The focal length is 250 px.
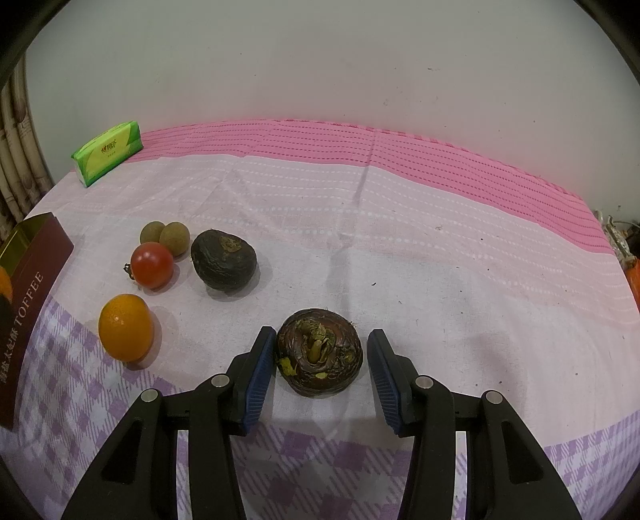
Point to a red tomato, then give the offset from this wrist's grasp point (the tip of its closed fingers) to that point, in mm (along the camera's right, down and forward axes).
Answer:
[152, 265], offset (-107, -40, -1)

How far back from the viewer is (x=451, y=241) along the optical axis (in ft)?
0.585

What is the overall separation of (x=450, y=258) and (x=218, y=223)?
182 millimetres

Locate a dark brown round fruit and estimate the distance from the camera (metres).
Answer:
(319, 354), 0.098 metres

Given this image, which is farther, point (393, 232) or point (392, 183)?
point (392, 183)

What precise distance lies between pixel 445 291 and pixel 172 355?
0.561 feet

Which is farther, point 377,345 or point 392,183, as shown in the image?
point 392,183

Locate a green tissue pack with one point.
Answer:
(107, 152)

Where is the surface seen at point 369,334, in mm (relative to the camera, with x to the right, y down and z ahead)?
(24, 31, 116)

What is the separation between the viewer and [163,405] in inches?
2.41

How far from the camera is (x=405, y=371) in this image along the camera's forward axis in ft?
0.279

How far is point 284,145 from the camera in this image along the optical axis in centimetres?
28.4

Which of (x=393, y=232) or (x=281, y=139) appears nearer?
(x=393, y=232)

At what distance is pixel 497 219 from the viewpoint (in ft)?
0.680

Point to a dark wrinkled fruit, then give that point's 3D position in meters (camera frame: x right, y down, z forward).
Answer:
(223, 265), at (-0.053, -0.003, 0.125)

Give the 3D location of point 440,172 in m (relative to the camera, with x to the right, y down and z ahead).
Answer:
(0.144, -0.119, 0.255)

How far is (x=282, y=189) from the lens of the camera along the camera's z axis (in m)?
0.214

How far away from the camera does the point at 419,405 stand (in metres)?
0.069

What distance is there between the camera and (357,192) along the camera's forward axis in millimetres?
212

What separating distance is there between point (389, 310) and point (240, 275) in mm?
87

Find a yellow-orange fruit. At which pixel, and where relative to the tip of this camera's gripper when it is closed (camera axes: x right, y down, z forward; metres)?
[126,326], offset (-0.099, -0.009, -0.036)

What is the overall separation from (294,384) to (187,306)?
8.4cm
